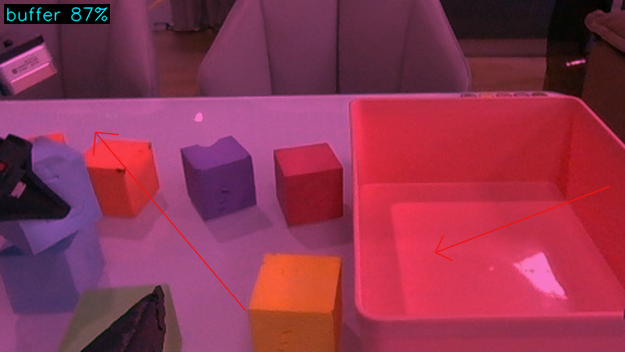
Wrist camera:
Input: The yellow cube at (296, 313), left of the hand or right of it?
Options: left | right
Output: left
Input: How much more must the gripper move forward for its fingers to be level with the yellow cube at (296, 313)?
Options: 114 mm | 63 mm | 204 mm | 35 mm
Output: 204 mm
